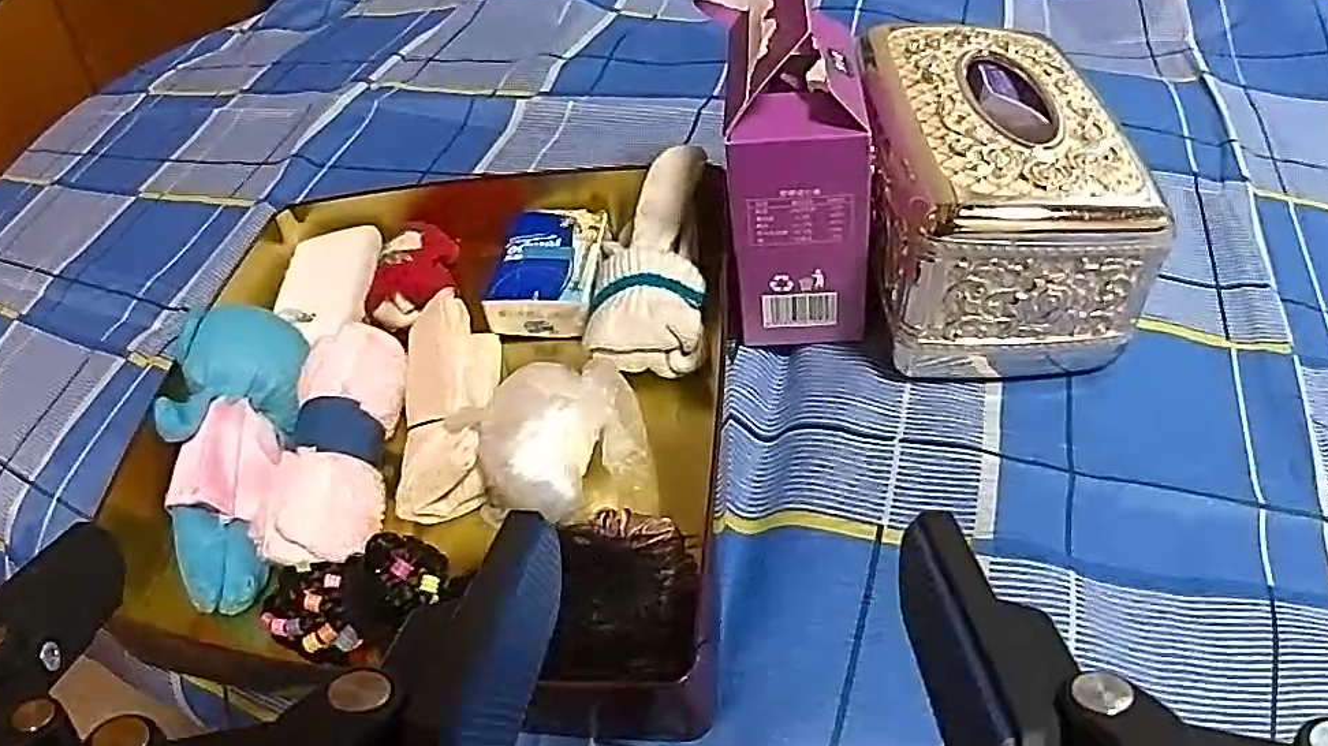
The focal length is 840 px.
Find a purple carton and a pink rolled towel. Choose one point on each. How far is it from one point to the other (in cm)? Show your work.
Purple carton: at (795, 196), depth ≈ 34.6 cm
Pink rolled towel: at (344, 431), depth ≈ 34.5 cm
Difference in the image plane ≈ 22.3 cm
Depth difference = 34.6 − 34.5 = 0.1 cm
Distance = √(difference in the image plane² + depth difference²) = √(22.3² + 0.1²) = 22.3 cm
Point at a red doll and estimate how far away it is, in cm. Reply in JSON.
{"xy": [413, 271], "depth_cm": 39.9}
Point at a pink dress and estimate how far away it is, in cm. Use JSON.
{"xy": [227, 466], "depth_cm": 32.5}
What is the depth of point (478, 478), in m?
0.34
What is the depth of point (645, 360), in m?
0.37
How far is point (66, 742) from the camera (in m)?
0.07
